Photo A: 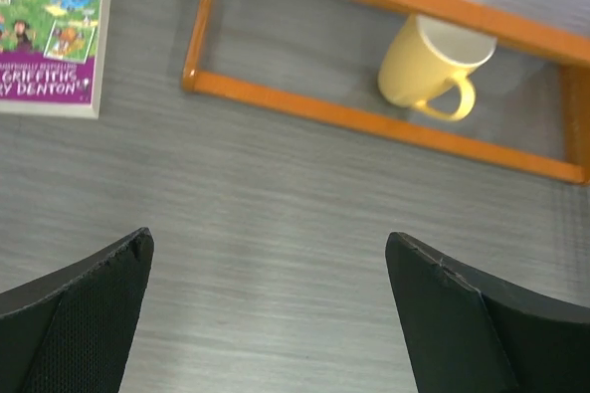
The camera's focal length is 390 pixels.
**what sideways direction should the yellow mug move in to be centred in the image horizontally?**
Left

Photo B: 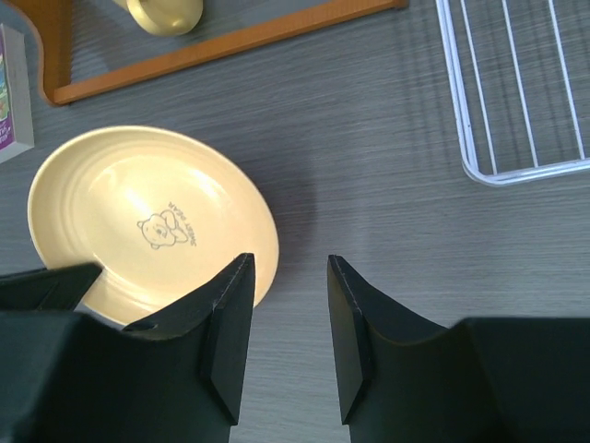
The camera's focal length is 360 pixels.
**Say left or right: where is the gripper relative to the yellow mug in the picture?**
Right

